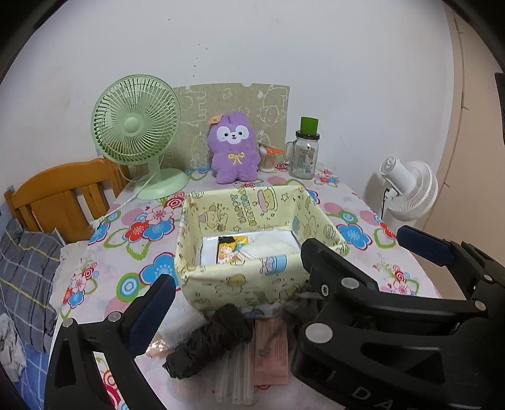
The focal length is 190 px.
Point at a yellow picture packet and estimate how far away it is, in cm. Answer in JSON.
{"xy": [232, 249], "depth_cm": 28.9}
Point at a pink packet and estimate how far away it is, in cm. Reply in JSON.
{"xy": [271, 353], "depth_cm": 18.7}
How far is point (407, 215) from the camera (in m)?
0.604
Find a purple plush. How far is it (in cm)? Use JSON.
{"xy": [234, 148], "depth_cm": 49.9}
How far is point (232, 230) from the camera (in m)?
0.339
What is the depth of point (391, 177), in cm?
60.6
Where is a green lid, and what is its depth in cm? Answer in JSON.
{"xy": [309, 125], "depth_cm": 48.3}
